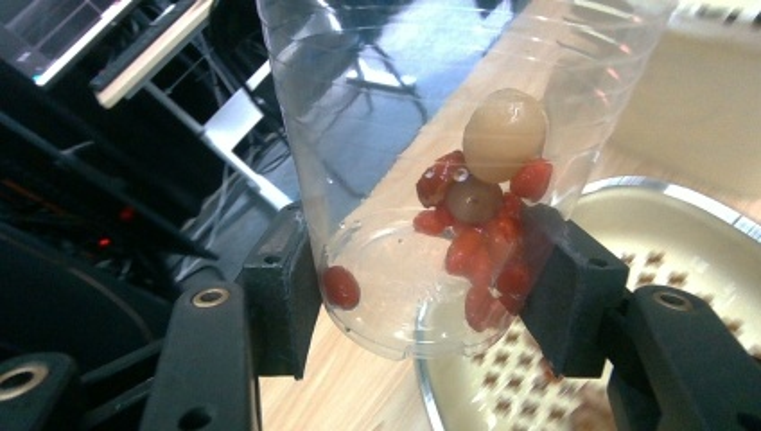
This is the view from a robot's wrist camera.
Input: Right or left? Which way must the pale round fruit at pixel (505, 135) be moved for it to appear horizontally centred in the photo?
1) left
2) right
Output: 1)
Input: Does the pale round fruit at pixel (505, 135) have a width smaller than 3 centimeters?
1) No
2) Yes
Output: 2)
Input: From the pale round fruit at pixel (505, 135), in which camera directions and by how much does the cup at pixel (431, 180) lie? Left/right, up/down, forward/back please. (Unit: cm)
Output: 1.1 centimeters left, then 0.7 centimeters down, then 0.7 centimeters forward.
